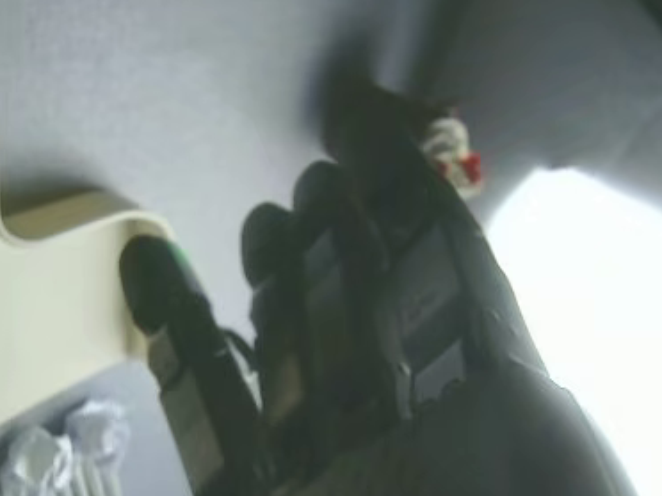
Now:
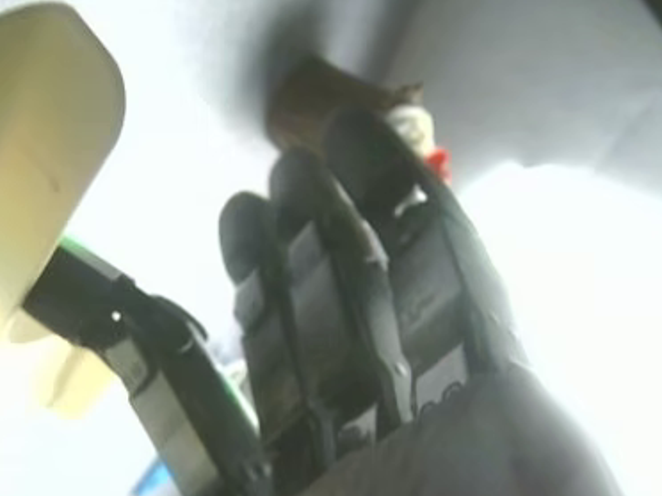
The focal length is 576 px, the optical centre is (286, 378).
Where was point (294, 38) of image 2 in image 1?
[349, 67]
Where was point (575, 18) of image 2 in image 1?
[593, 37]
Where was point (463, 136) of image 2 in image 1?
[497, 144]
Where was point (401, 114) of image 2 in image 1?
[437, 126]
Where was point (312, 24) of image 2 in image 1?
[365, 54]
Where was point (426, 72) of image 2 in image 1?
[462, 89]
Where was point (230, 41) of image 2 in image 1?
[295, 75]
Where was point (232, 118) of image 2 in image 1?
[291, 140]
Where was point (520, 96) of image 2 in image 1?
[547, 107]
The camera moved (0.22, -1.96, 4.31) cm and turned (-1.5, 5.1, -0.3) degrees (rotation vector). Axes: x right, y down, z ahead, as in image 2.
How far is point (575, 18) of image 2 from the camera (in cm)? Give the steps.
Same point in image 1: (593, 37)
Lens distortion: small
With the camera's turn undone = (593, 37) rotated by (1.5, -5.1, 0.3) degrees = (536, 33)
Shift in x = 536 − 575 = -39 px
Pixels from centre = 536 − 286 = 250 px
Depth = (focal length × move right − pixels from centre × move ahead) / shift = (576 × 0.22 − 250 × 4.31) / (-39) = (126.72 − 1077.5) / (-39) = -950.78 / (-39) = 24.4 cm
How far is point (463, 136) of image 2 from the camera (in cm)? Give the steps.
Same point in image 1: (497, 144)
Lens distortion: small
With the camera's turn undone = (497, 144) rotated by (1.5, -5.1, 0.3) degrees = (444, 134)
Shift in x = 444 − 463 = -19 px
Pixels from centre = 444 − 286 = 158 px
Depth = (focal length × move right − pixels from centre × move ahead) / shift = (576 × 0.22 − 158 × 4.31) / (-19) = (126.72 − 680.98) / (-19) = -554.26 / (-19) = 29.2 cm
